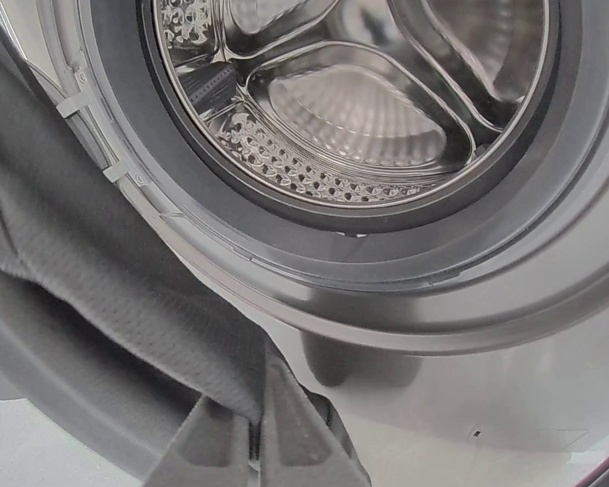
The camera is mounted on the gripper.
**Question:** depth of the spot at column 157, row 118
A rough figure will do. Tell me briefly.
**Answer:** 22 cm from the camera.

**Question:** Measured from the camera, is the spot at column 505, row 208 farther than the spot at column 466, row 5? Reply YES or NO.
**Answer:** NO.

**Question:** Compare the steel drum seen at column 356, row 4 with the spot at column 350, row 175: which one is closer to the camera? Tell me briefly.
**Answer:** The steel drum seen at column 356, row 4, it seems.

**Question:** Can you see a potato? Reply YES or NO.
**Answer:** NO.

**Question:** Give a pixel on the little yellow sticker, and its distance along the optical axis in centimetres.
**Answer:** I can't find the little yellow sticker in this picture.

